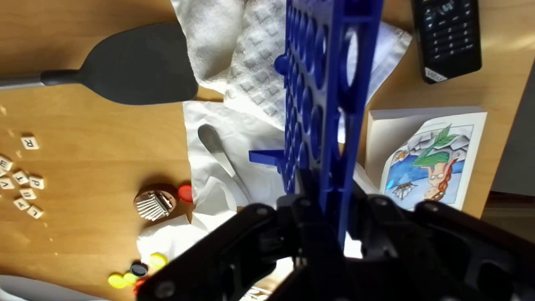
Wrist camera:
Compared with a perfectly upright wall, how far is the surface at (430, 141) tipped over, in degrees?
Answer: 85 deg
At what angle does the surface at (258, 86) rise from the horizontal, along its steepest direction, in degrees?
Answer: 13 deg
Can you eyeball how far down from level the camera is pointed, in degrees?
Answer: 62 deg
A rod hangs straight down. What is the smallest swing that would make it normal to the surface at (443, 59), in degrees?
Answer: 2 deg
